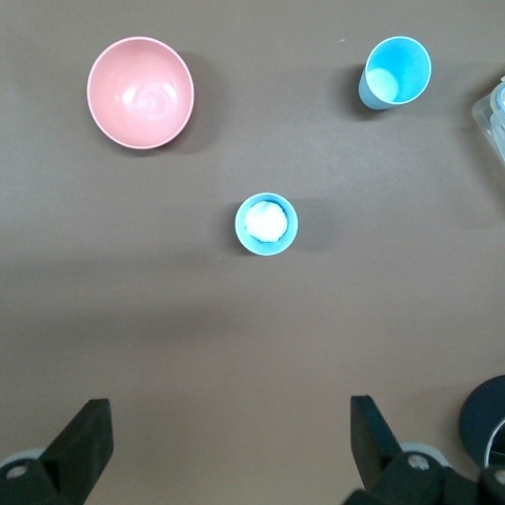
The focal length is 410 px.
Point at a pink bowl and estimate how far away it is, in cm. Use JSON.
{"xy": [141, 84], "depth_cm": 54.6}
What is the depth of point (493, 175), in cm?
56.5
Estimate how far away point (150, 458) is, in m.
0.634
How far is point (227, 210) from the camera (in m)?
0.579
